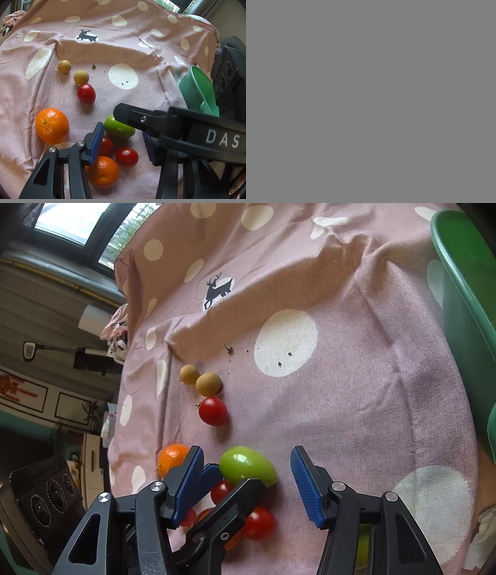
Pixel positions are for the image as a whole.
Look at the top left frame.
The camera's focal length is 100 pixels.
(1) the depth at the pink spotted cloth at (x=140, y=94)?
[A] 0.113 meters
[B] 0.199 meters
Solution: B
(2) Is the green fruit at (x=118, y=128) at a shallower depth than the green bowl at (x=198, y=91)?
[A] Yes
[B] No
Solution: A
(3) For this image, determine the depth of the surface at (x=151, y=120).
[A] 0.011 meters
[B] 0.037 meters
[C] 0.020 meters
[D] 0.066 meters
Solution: D
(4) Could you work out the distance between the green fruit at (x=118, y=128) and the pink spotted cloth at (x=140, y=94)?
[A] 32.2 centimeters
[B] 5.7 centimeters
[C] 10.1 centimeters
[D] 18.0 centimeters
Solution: C
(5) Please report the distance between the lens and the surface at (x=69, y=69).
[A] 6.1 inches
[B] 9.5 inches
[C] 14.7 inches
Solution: A
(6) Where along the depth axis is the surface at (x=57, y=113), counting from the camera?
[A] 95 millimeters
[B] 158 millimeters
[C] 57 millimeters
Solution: A
